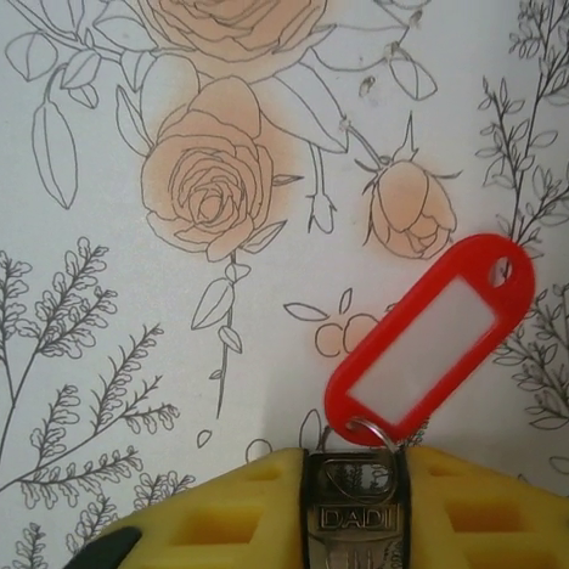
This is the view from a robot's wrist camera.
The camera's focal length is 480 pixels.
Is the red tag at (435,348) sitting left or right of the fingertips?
right
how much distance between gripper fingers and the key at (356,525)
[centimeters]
1.4 centimeters
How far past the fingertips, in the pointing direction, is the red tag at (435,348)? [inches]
0.4 inches
